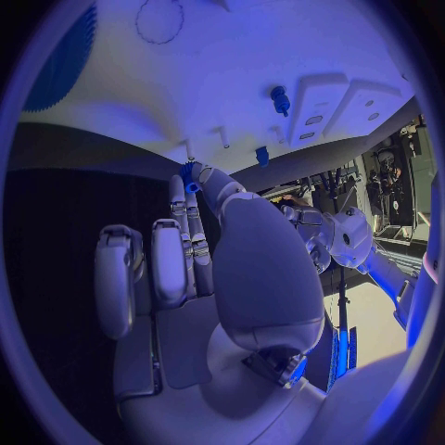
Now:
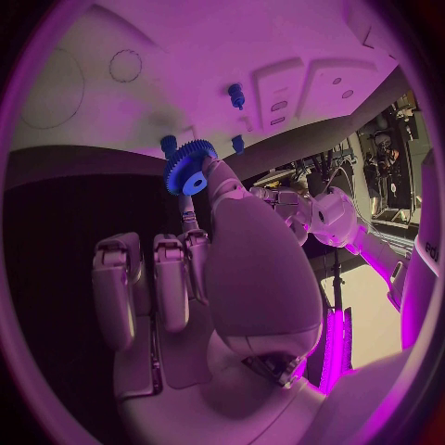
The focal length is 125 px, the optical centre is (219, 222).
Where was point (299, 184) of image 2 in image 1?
[304, 201]
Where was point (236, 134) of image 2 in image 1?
[262, 145]
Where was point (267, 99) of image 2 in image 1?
[306, 111]
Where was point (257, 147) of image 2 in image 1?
[277, 161]
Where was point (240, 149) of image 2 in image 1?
[265, 161]
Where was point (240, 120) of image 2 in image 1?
[271, 130]
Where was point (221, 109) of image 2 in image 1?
[257, 113]
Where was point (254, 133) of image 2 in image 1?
[283, 145]
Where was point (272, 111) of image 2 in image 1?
[305, 125]
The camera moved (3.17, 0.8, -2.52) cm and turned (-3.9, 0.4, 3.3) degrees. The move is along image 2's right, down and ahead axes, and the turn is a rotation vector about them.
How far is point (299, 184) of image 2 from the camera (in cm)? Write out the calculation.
In image 1: (304, 201)
Lens distortion: too large to triangulate
Estimated depth: about 140.3 cm
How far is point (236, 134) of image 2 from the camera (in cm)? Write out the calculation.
In image 1: (262, 145)
Lens distortion: too large to triangulate
Estimated depth: about 19.4 cm
